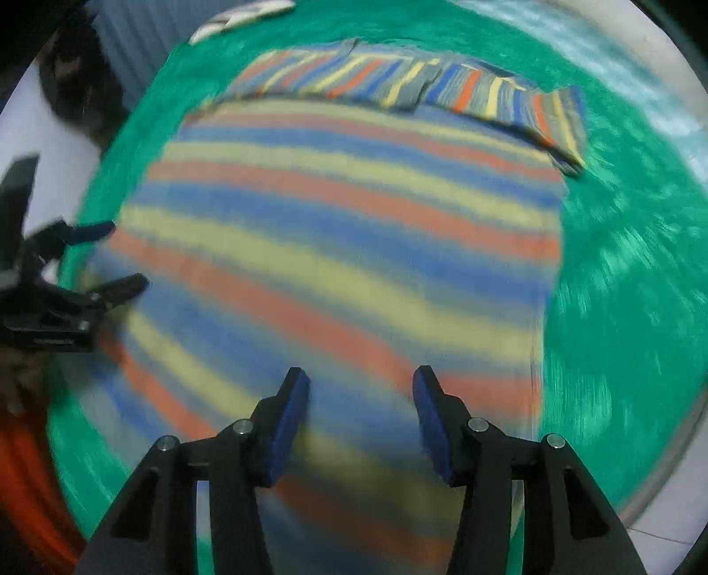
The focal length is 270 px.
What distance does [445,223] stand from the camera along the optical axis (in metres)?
0.138

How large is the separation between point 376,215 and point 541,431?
0.139 metres

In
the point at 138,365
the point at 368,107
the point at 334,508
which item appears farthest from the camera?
the point at 368,107

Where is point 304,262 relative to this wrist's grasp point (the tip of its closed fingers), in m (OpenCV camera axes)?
(-0.028, -0.058, 0.010)

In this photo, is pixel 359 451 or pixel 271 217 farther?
pixel 271 217

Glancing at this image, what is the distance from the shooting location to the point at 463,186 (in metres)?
0.149

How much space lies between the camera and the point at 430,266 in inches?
5.04

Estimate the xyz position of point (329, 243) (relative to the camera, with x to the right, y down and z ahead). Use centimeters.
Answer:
(-1.4, -3.2, 14.1)

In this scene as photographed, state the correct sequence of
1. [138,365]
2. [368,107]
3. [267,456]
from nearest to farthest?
1. [267,456]
2. [138,365]
3. [368,107]

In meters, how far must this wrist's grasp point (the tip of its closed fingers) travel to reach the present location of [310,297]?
0.046

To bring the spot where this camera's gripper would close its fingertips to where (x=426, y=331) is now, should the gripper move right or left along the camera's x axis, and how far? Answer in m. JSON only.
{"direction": "right", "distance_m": 0.030}

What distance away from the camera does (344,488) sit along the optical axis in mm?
101

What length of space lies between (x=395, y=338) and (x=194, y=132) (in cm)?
28.5

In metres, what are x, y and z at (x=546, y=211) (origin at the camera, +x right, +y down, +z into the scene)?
(0.119, -0.058, 0.134)

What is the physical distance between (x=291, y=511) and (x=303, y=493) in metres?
0.013

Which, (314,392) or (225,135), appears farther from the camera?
(225,135)

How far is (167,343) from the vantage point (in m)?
0.131

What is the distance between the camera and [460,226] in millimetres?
136

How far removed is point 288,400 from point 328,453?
37 millimetres

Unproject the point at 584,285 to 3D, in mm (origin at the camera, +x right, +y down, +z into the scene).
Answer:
(129, -10, 114)

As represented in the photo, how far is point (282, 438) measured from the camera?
0.261 feet

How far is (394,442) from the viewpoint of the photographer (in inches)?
4.20

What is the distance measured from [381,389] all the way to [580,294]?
0.394 ft

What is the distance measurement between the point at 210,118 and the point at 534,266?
1.054 ft

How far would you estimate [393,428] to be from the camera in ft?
0.356

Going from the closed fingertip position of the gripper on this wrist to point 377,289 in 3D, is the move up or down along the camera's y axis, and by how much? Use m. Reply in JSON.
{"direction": "up", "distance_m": 0.043}

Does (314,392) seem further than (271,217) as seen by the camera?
No
